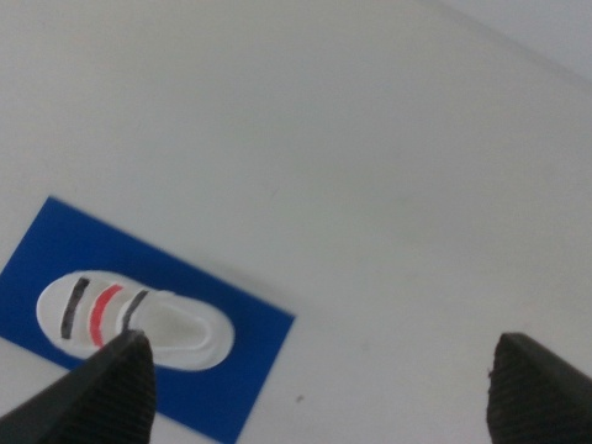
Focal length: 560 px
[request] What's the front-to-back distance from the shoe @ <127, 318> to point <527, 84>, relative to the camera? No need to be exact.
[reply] Depth difference is 13 cm.
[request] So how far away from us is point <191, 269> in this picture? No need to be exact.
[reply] It's about 42 cm away.
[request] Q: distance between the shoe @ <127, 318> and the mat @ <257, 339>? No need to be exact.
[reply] Just about 10 cm.
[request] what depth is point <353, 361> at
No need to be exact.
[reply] Roughly 42 cm from the viewpoint.
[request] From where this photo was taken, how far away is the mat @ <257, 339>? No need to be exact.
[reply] I'd say 42 cm.
